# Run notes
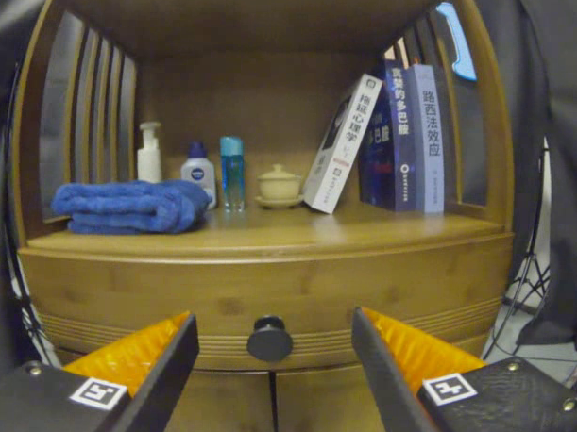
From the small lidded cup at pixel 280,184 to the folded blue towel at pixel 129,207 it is 25.8 cm.
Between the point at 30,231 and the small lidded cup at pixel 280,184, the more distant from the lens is the small lidded cup at pixel 280,184.
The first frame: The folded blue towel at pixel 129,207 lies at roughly 30.0 cm from the camera.
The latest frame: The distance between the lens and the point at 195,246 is 27.2 cm.
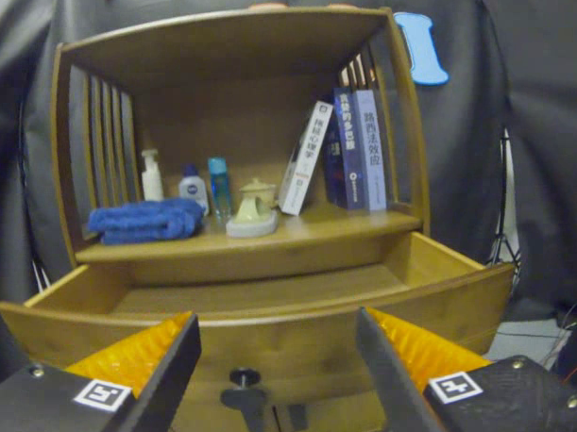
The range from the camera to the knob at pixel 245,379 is 23.3 cm.
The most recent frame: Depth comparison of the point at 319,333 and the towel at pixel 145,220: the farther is the towel at pixel 145,220.
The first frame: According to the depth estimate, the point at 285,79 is 58.7 cm from the camera.
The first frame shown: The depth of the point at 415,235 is 29.6 cm.
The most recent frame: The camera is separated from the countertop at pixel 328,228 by 45.8 cm.
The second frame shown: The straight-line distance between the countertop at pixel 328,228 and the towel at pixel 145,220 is 27.6 cm.
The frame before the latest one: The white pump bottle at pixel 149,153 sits 50.4 cm from the camera.
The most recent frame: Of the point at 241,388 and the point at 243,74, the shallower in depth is the point at 241,388.
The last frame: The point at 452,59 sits 81.8 cm from the camera.
